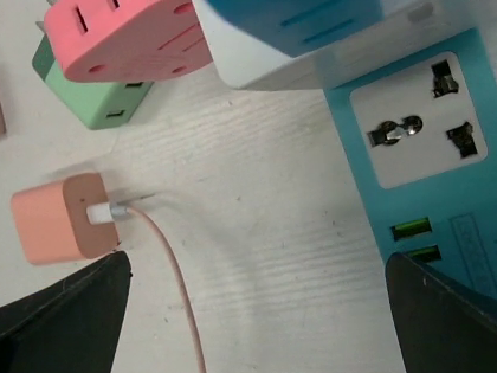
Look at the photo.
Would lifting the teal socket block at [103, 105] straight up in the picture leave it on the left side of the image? Yes.
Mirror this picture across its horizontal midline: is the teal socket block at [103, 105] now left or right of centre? Left.
